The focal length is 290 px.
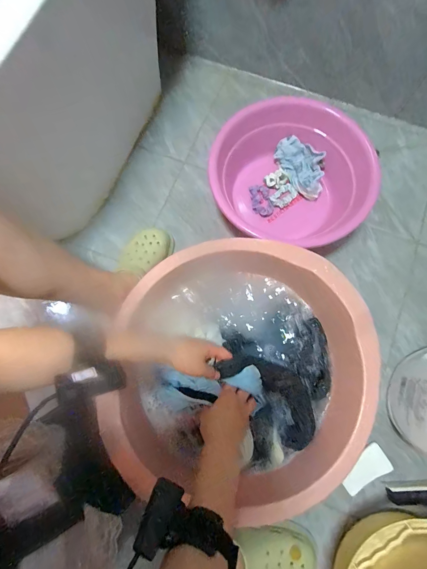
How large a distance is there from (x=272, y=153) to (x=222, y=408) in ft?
2.075

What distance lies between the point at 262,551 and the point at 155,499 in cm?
30.3

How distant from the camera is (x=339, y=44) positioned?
0.677 metres

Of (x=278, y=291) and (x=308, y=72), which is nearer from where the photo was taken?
(x=278, y=291)

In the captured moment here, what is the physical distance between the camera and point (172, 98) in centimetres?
83.5

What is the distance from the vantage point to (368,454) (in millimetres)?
600

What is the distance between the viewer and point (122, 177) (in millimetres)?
743

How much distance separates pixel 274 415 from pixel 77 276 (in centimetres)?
42.7

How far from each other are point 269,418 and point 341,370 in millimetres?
165

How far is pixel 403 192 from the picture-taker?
29.42 inches

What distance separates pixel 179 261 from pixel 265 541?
515 mm

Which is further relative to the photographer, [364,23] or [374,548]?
[364,23]

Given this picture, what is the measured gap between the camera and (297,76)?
78.9cm

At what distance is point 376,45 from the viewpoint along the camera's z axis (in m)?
0.640

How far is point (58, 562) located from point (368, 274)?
0.741 m

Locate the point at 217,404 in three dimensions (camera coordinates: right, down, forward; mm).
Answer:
(7, 186, 455)

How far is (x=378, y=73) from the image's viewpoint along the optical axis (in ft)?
2.282

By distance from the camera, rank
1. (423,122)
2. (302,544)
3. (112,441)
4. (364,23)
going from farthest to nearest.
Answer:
(423,122), (364,23), (302,544), (112,441)

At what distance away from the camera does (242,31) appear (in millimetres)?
745

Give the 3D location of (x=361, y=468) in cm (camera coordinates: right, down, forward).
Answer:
(30.2, 37.6, 59.7)

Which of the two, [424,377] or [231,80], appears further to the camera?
[231,80]

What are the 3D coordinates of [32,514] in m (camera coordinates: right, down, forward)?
(-0.198, 0.251, 0.318)

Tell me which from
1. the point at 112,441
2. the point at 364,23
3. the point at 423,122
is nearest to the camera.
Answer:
the point at 112,441
